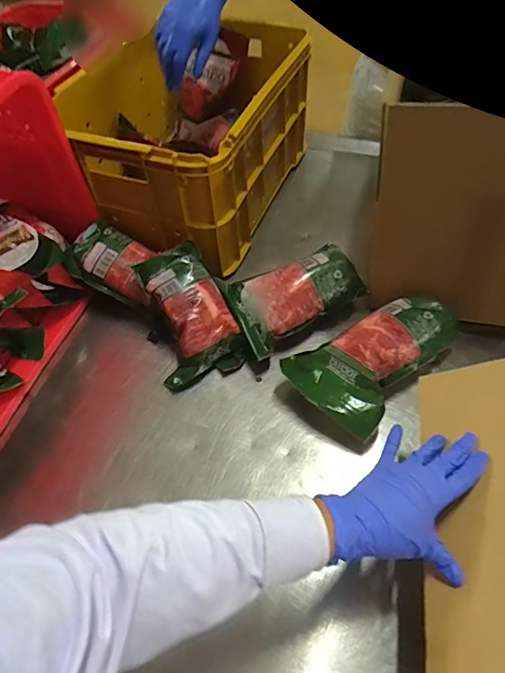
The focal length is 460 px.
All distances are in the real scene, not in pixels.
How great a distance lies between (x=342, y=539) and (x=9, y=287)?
562 mm

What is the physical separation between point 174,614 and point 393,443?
26.4 cm

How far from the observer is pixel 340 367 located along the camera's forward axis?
63.9 centimetres

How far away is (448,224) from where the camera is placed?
2.224ft

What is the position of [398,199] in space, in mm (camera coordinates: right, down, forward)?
(223, -209, 700)

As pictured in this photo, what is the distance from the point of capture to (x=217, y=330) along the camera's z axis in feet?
2.257

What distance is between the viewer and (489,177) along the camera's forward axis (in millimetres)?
625

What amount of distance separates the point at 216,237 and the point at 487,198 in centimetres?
40.5

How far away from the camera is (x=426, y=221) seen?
0.691 meters

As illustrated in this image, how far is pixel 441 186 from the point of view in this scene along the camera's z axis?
0.663 meters

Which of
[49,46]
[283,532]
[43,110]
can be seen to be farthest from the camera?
[49,46]

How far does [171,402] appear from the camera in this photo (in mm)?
683

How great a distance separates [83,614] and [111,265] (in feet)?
1.894

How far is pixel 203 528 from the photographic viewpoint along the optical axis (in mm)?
333

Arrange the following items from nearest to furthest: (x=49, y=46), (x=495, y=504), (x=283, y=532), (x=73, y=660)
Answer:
(x=73, y=660), (x=283, y=532), (x=495, y=504), (x=49, y=46)

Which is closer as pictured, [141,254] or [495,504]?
[495,504]

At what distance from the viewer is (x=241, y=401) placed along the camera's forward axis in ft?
2.247

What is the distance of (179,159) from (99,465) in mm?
448

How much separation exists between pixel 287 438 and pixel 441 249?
1.201 ft

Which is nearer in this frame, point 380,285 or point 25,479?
point 25,479

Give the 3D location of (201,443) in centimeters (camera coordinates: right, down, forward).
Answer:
(-7.3, 15.2, 64.8)

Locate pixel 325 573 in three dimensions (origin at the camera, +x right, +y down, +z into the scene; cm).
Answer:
(8.6, 27.9, 54.0)

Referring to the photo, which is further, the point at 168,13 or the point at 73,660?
the point at 168,13
